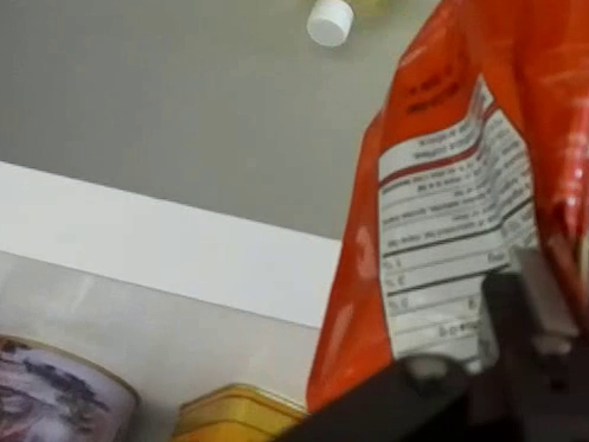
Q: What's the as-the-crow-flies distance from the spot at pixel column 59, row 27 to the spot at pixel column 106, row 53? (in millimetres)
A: 45 mm
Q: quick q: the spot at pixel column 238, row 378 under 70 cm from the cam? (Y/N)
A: Y
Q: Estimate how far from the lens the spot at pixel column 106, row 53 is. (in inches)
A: 26.6 in
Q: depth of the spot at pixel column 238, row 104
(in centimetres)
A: 64.9 cm
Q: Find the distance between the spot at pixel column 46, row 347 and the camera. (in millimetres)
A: 449 mm
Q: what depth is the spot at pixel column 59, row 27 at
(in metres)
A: 0.690 m
